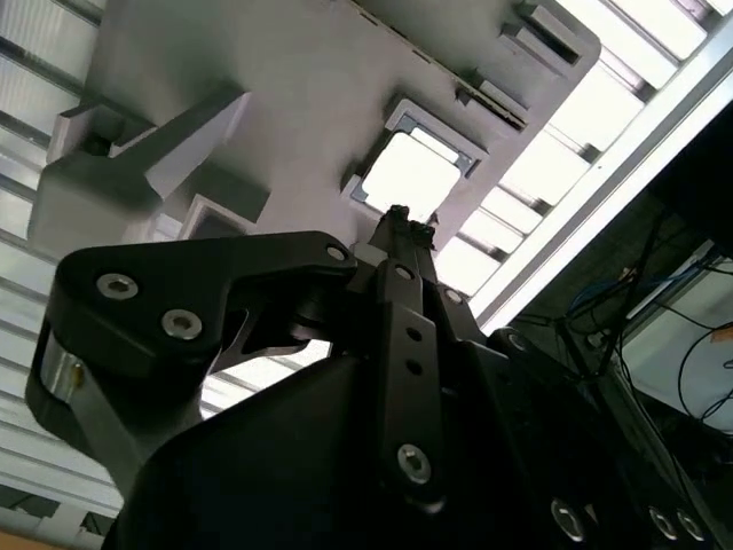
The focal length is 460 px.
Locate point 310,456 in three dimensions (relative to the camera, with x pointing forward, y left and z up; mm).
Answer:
(66, 8, -27)

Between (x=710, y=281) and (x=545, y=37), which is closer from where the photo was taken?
(x=545, y=37)

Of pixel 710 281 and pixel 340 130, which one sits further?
pixel 710 281

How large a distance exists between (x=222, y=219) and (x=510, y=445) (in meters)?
0.219

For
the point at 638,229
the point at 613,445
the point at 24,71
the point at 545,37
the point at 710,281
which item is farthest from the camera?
the point at 638,229

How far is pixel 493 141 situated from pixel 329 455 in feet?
0.720

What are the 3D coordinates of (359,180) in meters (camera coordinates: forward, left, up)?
(0.250, 0.003, 0.051)

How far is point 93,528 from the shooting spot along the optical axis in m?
0.829

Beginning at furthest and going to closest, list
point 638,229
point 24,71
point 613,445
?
1. point 638,229
2. point 24,71
3. point 613,445

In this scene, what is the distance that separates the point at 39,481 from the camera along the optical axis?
0.439 meters

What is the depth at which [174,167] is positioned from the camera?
166 millimetres

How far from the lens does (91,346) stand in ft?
0.233

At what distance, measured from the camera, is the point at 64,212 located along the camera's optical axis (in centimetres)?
12.2

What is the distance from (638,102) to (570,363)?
1.058 meters

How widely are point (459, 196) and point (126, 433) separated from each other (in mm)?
230

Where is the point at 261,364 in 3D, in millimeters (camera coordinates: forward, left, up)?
(349, 79, -71)

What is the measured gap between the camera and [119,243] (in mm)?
127

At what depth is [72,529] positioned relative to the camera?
0.810 m

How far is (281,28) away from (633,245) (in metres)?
1.285

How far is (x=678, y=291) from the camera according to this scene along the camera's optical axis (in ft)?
3.762

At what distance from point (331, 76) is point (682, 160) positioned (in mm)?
1184

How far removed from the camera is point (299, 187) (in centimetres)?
26.5

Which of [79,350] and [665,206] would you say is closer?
[79,350]
